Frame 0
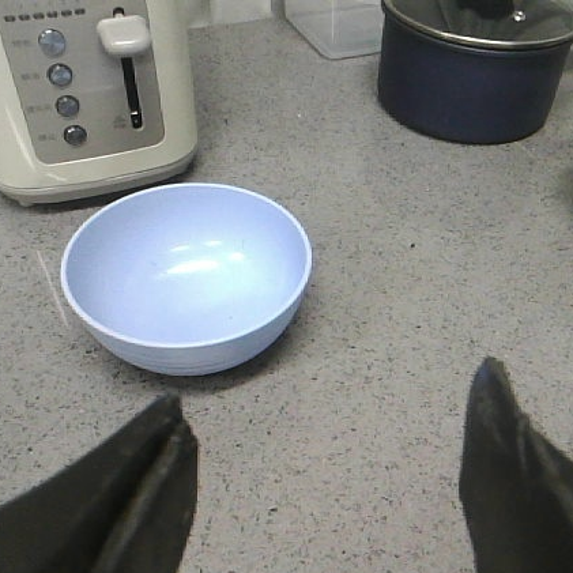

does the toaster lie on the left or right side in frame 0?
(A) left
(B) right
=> (A)
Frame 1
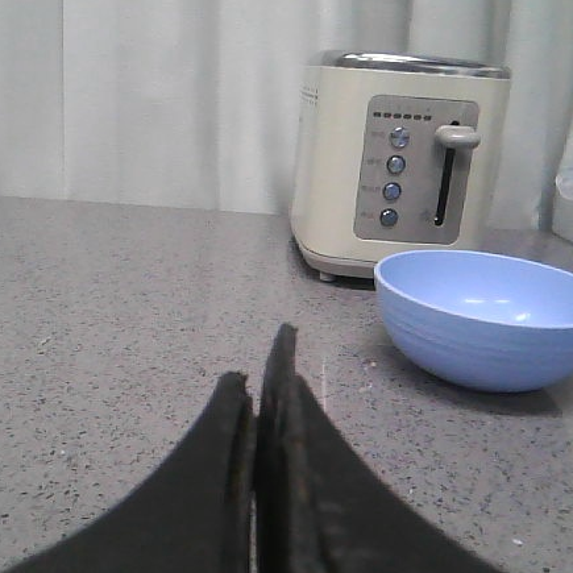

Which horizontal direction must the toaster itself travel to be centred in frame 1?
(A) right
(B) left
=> (B)
